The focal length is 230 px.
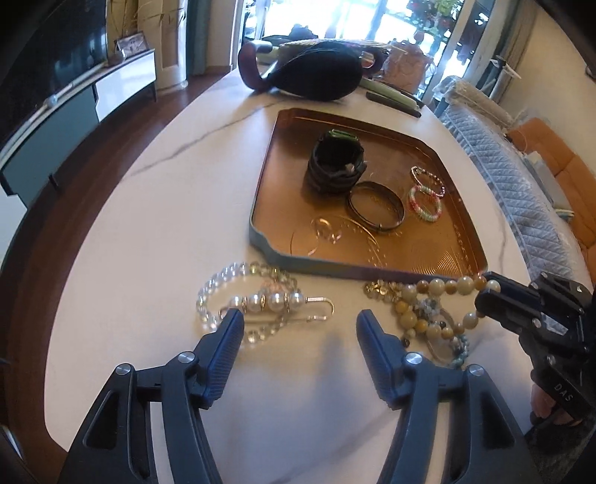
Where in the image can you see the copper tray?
(260, 208)

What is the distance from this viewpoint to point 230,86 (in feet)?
1.121

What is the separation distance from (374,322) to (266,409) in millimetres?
85

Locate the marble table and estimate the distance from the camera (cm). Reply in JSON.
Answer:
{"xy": [148, 223], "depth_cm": 16.5}

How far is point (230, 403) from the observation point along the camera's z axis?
0.368 ft

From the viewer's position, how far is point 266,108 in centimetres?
30.0

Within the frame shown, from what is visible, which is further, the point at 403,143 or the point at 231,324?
the point at 403,143

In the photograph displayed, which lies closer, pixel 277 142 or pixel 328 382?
pixel 328 382

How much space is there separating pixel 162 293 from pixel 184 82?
1.840 m

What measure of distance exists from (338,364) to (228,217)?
140mm

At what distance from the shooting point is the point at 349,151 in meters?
0.221

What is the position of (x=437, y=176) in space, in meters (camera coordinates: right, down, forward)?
(0.206, -0.114, 0.284)

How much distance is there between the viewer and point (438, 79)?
1358 mm

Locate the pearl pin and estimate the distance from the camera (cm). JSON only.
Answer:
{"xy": [275, 302], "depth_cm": 14.3}

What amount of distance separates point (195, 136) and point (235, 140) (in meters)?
0.054

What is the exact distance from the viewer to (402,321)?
0.519 feet

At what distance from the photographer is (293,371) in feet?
0.426

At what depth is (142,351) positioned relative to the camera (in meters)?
0.115

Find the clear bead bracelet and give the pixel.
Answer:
(223, 277)

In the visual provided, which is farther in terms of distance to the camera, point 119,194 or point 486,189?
point 486,189

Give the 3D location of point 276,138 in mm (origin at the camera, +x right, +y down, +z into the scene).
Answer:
(-27, -139, 254)
